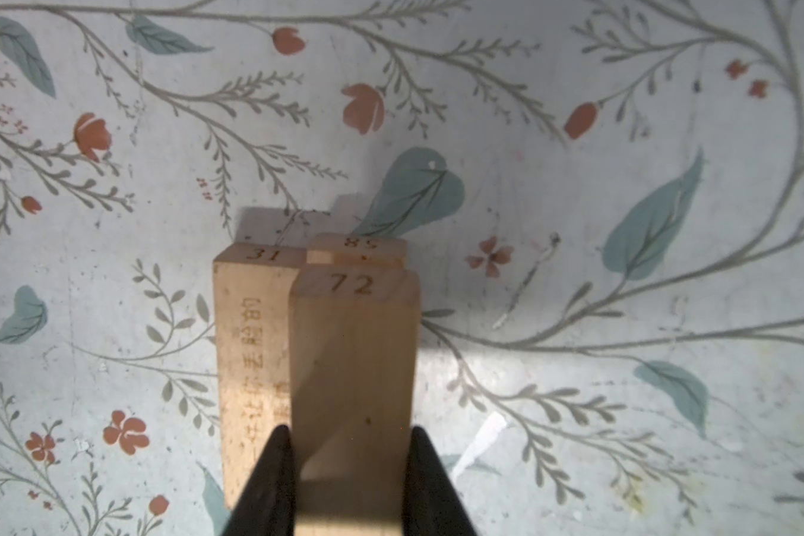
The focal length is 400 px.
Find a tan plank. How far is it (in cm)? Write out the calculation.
Position in the image: (354, 307)
Opposite edges: (293, 425), (409, 425)
Size in pixels = 409 − 293 = 116 px
Physical size ≈ 2.3 cm
Distance from the camera = focal length × physical size / size in pixels = 400 × 2.3 / 116 = 7.9 cm
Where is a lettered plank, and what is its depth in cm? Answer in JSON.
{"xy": [255, 270], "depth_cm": 10.1}
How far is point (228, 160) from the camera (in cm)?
11.0
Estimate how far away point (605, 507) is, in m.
0.120
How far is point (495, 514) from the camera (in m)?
0.126
